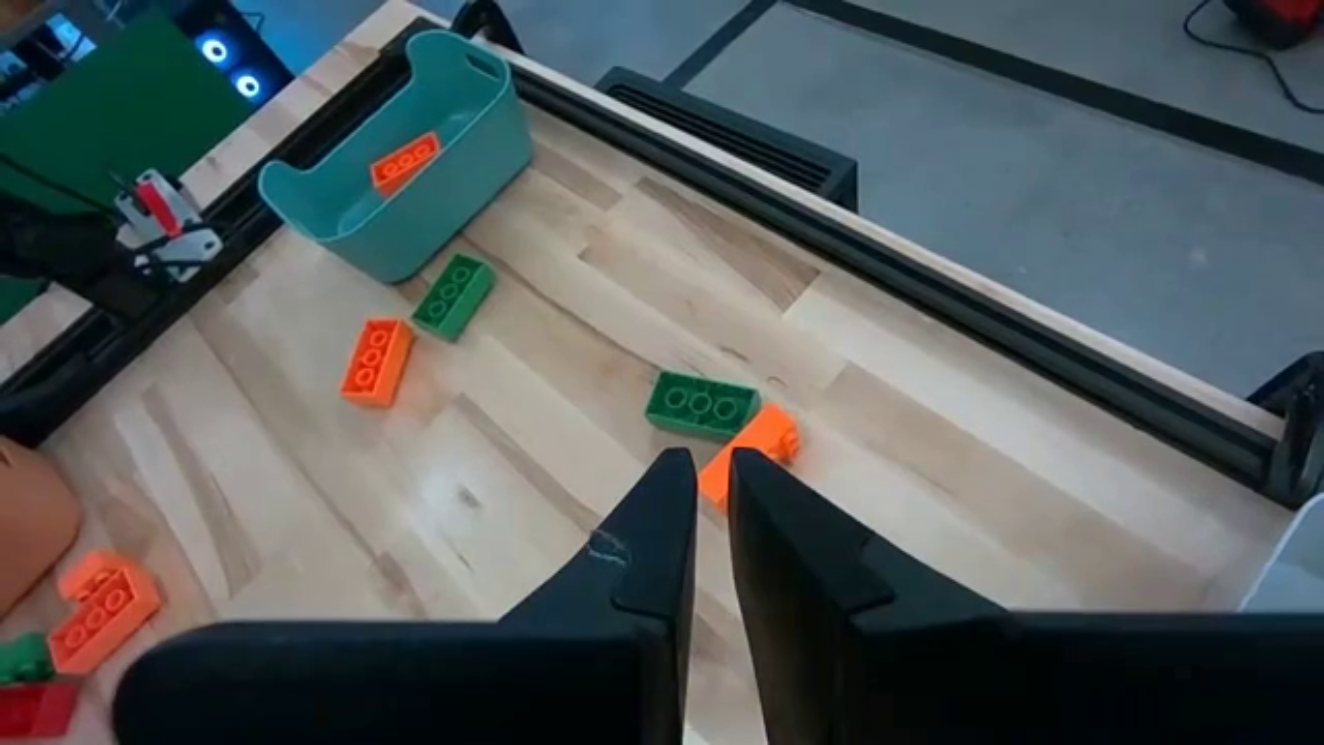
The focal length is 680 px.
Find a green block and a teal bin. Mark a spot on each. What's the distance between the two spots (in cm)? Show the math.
Green block: pixel (700, 406), depth ≈ 41.4 cm
Teal bin: pixel (458, 102), depth ≈ 61.8 cm
Gap across the image ≈ 34.0 cm
Depth gap = 61.8 − 41.4 = 20.4 cm
Total distance = √(gap across the image² + depth gap²) = √(34.0² + 20.4²) = 39.7 cm
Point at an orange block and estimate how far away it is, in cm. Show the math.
Location: (121, 603)
Edges: (84, 604), (123, 642)
Apparent span = √((123 − 84)² + (642 − 604)²) = 54 px
Real span ≈ 3.8 cm
Depth = focal length × real span / apparent span = 680 × 3.8 / 54 = 47.9 cm
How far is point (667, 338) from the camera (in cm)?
46.2
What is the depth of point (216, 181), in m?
0.69
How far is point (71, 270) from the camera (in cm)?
53.0
